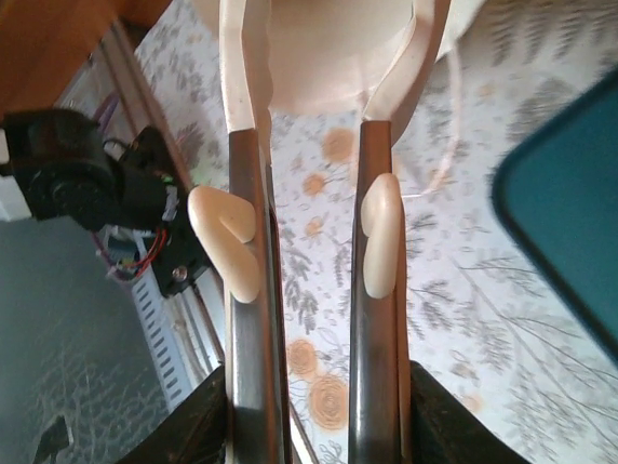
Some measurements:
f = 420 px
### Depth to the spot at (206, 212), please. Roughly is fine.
Approx. 8 centimeters.

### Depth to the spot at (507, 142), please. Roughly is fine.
Approx. 28 centimeters.

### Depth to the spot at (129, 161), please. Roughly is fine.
Approx. 49 centimeters.

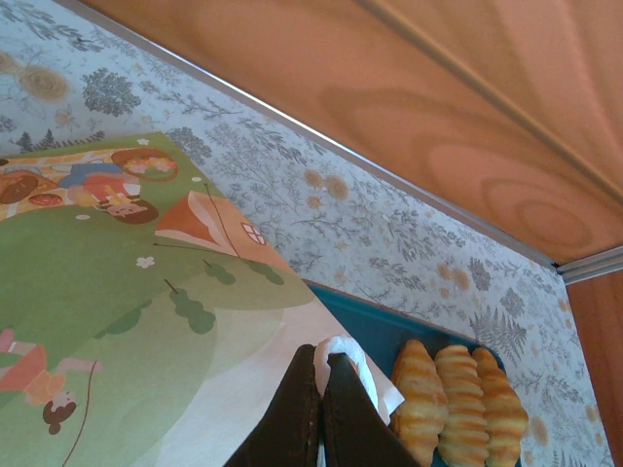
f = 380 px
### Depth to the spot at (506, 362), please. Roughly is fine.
Approx. 59 centimeters.

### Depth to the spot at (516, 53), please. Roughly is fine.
Approx. 47 centimeters.

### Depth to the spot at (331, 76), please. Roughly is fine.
Approx. 52 centimeters.

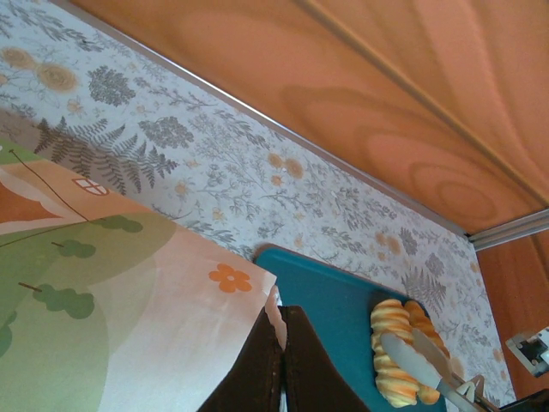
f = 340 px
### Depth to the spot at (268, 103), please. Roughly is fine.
Approx. 60 centimeters.

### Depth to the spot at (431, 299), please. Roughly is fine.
Approx. 66 centimeters.

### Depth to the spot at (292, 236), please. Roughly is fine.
Approx. 51 centimeters.

